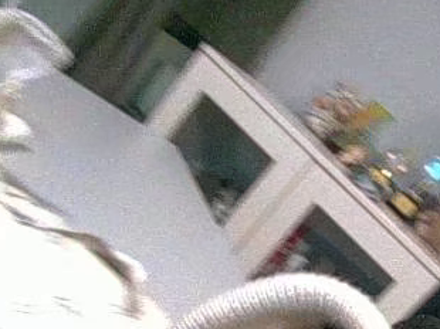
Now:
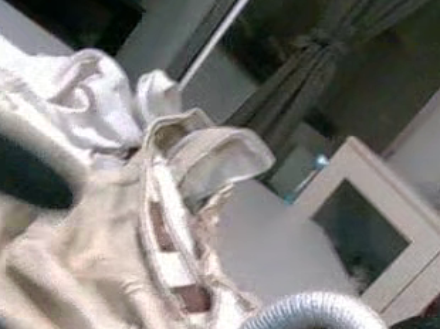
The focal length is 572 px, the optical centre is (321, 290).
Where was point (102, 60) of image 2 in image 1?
out of view
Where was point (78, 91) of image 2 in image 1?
out of view
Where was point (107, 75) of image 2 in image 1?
out of view
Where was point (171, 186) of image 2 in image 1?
out of view
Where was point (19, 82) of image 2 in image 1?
out of view
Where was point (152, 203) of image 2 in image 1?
out of view
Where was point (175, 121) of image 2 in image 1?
out of view
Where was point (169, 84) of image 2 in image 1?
out of view
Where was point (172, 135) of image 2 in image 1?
out of view
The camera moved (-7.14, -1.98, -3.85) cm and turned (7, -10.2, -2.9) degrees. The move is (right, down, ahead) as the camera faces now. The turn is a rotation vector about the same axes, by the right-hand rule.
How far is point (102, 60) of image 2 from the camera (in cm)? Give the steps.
Same point in image 1: out of view, so can't triangulate
Estimated depth ~ 67.5 cm
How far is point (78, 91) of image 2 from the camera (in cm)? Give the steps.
Same point in image 1: out of view, so can't triangulate
Estimated depth ~ 66.1 cm
